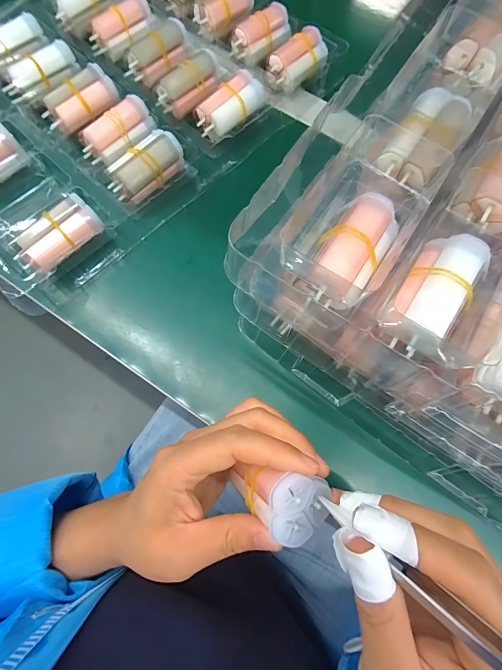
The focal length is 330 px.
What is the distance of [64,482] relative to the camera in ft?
0.778

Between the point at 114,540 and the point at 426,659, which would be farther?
the point at 114,540

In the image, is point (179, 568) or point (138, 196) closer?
point (179, 568)

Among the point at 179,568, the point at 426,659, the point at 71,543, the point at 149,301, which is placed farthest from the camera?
the point at 149,301

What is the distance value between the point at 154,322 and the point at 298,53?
295mm

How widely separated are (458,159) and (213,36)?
0.976 ft

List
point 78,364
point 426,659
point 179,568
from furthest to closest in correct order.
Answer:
point 78,364
point 179,568
point 426,659

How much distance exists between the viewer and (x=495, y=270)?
20.2 centimetres

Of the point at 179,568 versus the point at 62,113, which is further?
the point at 62,113

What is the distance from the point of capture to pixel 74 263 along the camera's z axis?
271 mm

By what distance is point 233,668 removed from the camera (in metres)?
0.179

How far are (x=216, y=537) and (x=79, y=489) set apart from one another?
6.16 inches

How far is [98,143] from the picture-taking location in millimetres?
285

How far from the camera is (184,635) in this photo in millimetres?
186

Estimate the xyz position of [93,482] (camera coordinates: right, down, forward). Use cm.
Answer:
(-13.7, 12.8, 28.7)

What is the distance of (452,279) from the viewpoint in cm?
16.7

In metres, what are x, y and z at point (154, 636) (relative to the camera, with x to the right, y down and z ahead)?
(-0.053, 0.165, 0.180)

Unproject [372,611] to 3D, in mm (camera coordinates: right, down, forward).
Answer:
(49, 111, 132)

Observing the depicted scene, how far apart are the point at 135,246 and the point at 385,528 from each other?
0.268 metres

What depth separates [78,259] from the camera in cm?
27.2

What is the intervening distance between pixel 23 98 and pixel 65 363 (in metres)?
0.692

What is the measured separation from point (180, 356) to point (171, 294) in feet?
0.179

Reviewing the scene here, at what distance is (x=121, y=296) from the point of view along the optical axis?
0.274 metres
